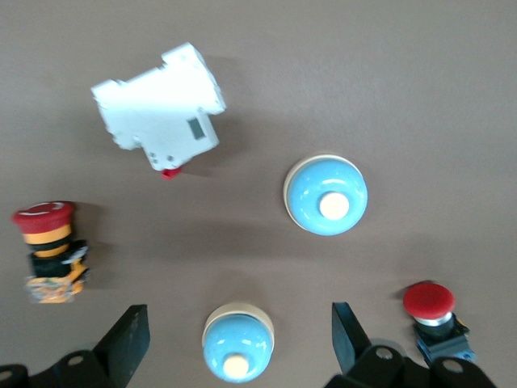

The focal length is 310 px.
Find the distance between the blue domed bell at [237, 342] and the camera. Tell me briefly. About 25.2cm.
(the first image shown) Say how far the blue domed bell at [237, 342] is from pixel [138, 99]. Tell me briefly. Somewhere around 19.8cm.
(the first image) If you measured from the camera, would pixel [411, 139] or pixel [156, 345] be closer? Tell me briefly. Closer: pixel [411, 139]
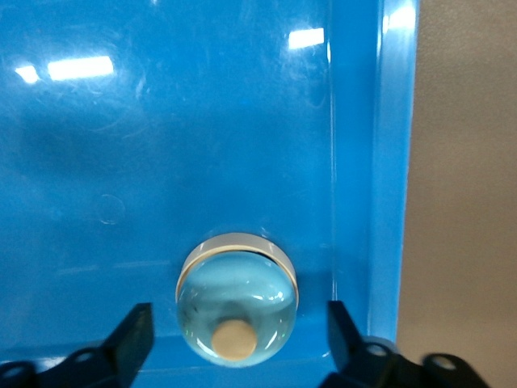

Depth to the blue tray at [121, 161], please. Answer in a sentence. It's roughly 15.1cm from the lens.
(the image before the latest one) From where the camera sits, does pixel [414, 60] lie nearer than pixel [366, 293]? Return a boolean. true
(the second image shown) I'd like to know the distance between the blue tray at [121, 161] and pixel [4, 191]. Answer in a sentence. They're about 6.3cm apart.
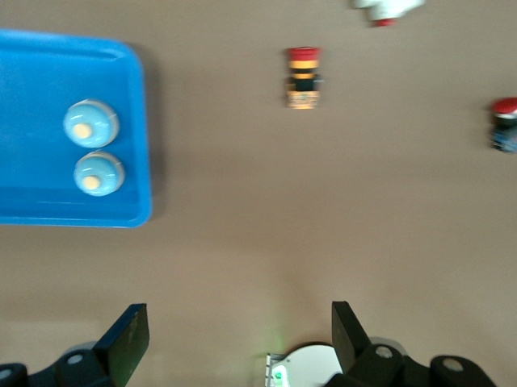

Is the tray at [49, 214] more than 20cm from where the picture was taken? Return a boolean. true
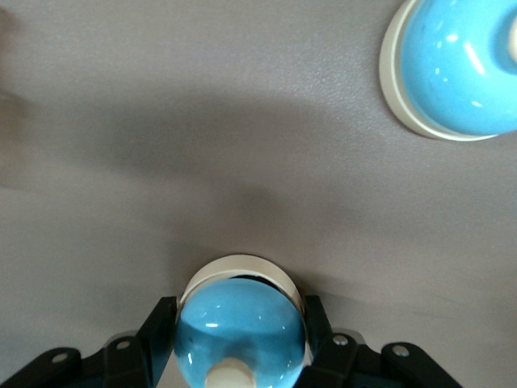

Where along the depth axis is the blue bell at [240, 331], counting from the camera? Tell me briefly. Roughly 11.9cm from the viewpoint.
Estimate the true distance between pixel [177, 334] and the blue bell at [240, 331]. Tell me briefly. 3.0cm or so.
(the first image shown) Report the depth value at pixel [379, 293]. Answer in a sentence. It's roughly 27.4cm from the lens.
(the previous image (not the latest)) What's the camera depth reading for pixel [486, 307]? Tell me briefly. About 65.7cm.
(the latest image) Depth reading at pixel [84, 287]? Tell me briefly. Depth: 15.9cm.
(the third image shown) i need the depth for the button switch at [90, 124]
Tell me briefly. 40.0cm.
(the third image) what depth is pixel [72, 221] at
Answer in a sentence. Pixel [72, 221] sits about 47.4cm away.
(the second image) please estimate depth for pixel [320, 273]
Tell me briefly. About 17.0cm from the camera.
